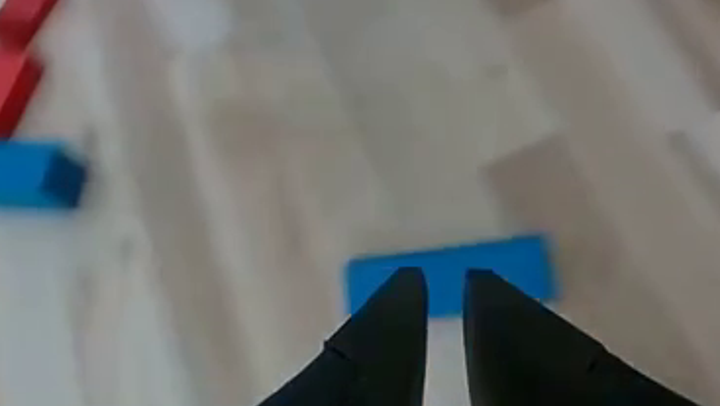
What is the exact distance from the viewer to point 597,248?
0.29 metres

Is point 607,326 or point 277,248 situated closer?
point 607,326

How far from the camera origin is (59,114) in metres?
0.39

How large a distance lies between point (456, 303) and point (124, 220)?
0.18 m

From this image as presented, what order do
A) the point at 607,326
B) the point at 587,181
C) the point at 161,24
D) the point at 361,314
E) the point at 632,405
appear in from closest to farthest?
the point at 632,405, the point at 361,314, the point at 607,326, the point at 587,181, the point at 161,24

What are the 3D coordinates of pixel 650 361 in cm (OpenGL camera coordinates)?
(12.3, -6.7, -26.4)

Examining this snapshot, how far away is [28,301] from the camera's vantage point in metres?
0.34

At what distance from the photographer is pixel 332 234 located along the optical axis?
319 millimetres

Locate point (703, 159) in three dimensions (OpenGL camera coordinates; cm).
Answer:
(16.2, 2.0, -29.1)

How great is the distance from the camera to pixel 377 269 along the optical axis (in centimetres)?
29.2

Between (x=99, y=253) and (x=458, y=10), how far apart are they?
23.6 cm

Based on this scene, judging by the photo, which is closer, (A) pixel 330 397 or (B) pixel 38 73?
(A) pixel 330 397

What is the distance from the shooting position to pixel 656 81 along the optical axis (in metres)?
0.31

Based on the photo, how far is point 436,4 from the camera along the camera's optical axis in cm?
35.7

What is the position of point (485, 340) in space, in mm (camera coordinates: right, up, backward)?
(17, -19, -87)

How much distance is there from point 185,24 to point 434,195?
19.5cm

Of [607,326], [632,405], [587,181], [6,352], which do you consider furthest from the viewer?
[6,352]

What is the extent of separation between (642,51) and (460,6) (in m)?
0.10

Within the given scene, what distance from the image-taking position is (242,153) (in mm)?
348

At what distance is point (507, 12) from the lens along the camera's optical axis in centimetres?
34.5

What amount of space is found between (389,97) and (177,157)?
4.79 inches

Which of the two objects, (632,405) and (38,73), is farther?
(38,73)

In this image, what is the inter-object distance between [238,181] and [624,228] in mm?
196
